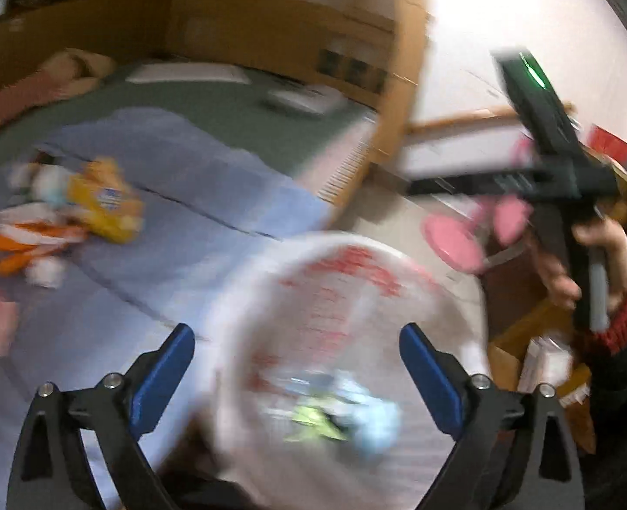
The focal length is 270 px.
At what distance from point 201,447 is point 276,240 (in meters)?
0.27

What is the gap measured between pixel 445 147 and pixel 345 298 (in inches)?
47.22

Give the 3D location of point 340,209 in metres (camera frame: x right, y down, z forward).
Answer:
(0.060, -0.101, 0.584)

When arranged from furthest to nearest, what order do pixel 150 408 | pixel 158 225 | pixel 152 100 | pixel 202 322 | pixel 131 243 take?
pixel 152 100 > pixel 158 225 > pixel 131 243 > pixel 202 322 > pixel 150 408

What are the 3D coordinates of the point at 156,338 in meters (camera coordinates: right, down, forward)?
(-0.150, 0.081, 0.217)

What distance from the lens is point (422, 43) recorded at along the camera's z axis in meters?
0.52

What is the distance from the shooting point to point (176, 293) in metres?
0.26

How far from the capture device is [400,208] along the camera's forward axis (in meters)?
1.31

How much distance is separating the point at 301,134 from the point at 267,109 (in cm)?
18.7

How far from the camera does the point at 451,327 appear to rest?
26.3 centimetres

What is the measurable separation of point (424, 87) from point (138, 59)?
161.8cm

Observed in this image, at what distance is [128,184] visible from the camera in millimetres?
339

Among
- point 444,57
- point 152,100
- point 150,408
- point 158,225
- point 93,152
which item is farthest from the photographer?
point 444,57

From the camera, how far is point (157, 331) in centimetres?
22.1

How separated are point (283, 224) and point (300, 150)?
27.4cm

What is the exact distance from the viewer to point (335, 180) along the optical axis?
0.55 metres

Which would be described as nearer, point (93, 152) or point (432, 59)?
point (93, 152)

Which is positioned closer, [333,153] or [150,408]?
[150,408]

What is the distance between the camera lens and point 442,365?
0.08m

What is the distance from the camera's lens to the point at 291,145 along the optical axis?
1.904 ft

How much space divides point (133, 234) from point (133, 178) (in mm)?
145

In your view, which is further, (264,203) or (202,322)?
(264,203)

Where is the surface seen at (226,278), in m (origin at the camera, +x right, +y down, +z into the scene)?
(-0.098, 0.027, 0.290)
